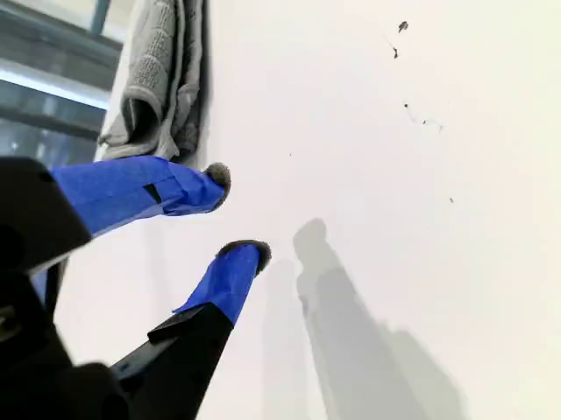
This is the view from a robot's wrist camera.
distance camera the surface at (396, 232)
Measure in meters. 0.125 meters
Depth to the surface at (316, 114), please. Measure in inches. 6.8 inches
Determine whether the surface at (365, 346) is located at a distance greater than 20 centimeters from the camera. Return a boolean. false
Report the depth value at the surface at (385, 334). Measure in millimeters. 121 millimeters
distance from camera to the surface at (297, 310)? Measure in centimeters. 15.7 centimeters
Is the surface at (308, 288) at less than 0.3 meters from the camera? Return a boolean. true
